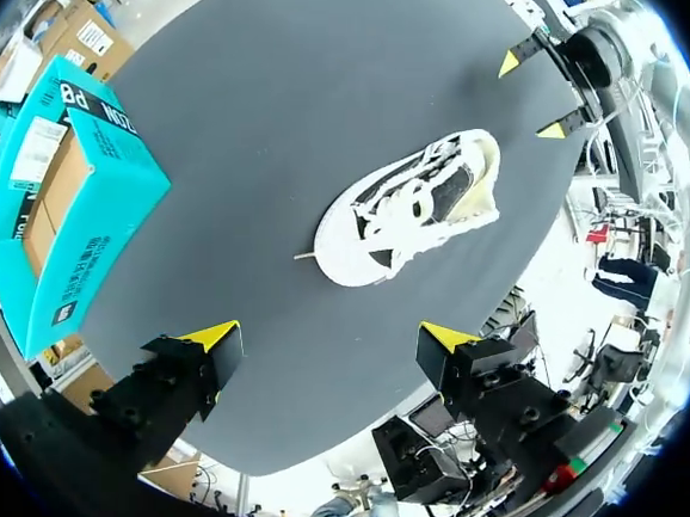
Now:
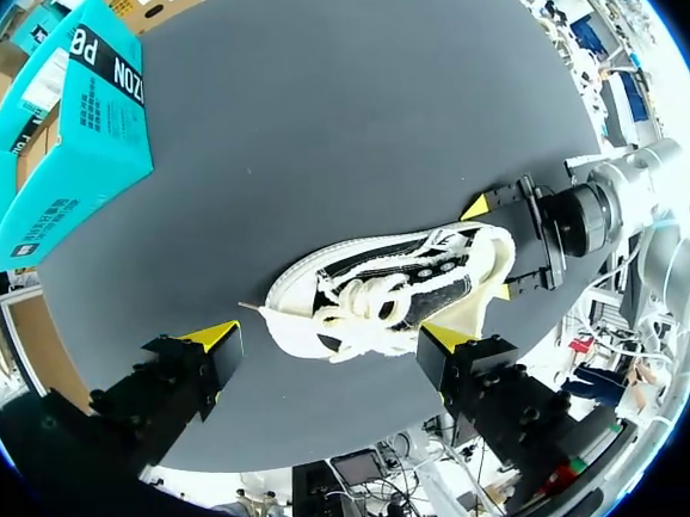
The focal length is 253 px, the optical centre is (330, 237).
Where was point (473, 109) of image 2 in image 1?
[417, 40]
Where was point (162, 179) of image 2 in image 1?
[184, 187]
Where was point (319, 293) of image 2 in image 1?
[359, 218]
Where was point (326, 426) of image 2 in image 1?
[407, 351]
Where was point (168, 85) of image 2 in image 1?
[155, 111]
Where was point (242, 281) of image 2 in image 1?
[290, 240]
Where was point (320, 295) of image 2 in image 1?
[361, 219]
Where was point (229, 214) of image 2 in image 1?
[257, 189]
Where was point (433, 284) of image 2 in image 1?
[444, 175]
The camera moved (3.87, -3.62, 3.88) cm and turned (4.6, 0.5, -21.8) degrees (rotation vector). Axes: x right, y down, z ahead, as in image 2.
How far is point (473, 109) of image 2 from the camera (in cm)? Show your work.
Match in image 1: (417, 40)
Lens distortion: too large to triangulate
Depth by eye ~ 25.7 cm
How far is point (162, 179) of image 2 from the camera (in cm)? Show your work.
Match in image 1: (184, 187)
Lens distortion: too large to triangulate
Depth by eye ~ 22.8 cm
